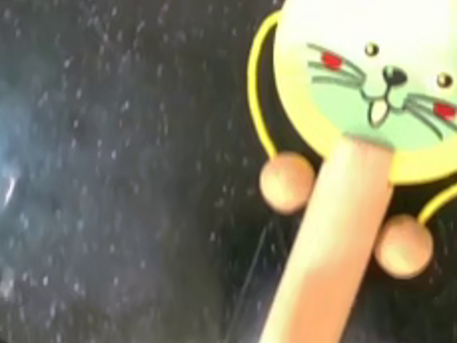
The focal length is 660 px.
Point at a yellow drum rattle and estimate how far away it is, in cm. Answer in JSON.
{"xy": [404, 44], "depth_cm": 12.3}
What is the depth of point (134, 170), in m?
0.145
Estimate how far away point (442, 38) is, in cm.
12.1
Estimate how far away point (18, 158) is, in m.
0.149
